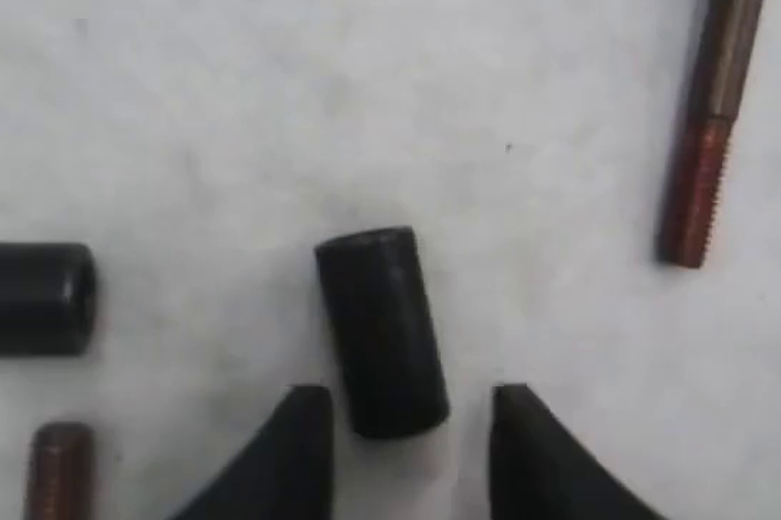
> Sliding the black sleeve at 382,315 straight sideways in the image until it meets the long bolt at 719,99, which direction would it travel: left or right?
right
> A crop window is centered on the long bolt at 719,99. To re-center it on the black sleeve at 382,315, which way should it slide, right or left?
left
